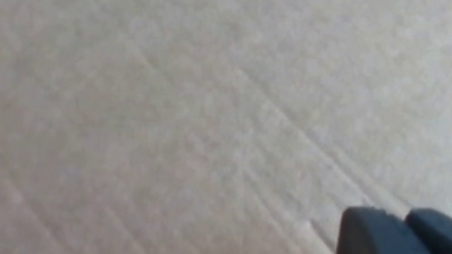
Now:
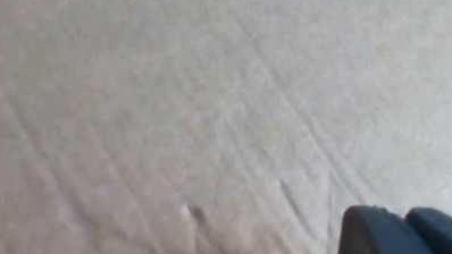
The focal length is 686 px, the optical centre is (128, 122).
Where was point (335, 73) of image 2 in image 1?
[353, 96]
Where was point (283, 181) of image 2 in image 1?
[313, 221]
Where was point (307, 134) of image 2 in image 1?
[332, 166]
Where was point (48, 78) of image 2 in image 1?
[62, 173]
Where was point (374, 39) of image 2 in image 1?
[390, 50]
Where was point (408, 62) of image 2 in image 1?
[431, 66]
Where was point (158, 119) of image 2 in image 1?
[175, 187]
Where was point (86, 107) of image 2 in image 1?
[103, 192]
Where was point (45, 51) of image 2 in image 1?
[57, 147]
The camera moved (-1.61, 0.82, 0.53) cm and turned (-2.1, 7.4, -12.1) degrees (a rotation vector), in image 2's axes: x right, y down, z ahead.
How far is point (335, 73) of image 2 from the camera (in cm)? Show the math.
Match in image 1: (353, 96)
Lens distortion: small
With the camera's turn undone = (353, 96) rotated by (2.1, -7.4, 12.1) degrees = (262, 109)
Parallax in x = 262 − 335 = -73 px
Pixels from centre = 262 − 128 = 134 px
Depth = (focal length × move right − pixels from centre × move ahead) / parallax = (686 × (-1.61) − 134 × 0.53) / (-73) = (-1104.46 − 71.02) / (-73) = -1175.48 / (-73) = 16.1 cm
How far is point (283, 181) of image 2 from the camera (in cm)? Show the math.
Match in image 1: (313, 221)
Lens distortion: small
With the camera's turn undone = (313, 221) rotated by (2.1, -7.4, 12.1) degrees = (199, 220)
Parallax in x = 199 − 283 = -84 px
Pixels from centre = 199 − 128 = 71 px
Depth = (focal length × move right − pixels from centre × move ahead) / parallax = (686 × (-1.61) − 71 × 0.53) / (-84) = (-1104.46 − 37.63) / (-84) = -1142.09 / (-84) = 13.6 cm
